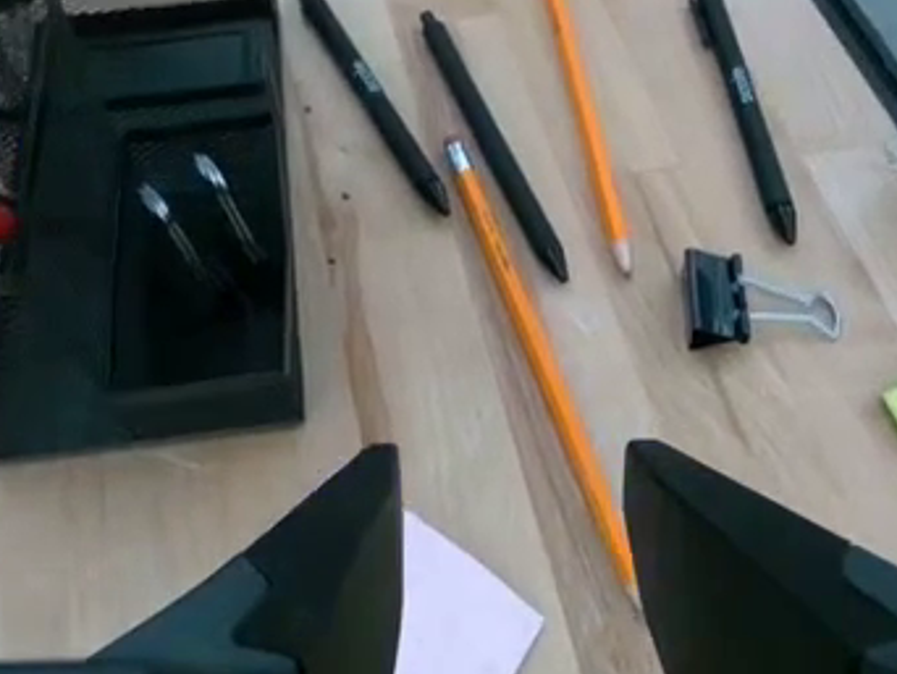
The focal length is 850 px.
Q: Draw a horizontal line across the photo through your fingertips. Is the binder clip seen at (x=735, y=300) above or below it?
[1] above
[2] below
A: 1
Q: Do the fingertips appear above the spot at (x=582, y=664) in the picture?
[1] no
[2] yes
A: 2
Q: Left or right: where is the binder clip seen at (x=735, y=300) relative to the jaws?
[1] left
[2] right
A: 2
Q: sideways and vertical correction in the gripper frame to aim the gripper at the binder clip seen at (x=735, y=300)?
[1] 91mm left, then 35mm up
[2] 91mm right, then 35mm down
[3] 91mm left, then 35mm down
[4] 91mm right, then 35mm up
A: 2
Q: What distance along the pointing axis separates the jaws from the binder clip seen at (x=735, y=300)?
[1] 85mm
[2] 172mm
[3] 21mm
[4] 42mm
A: 2
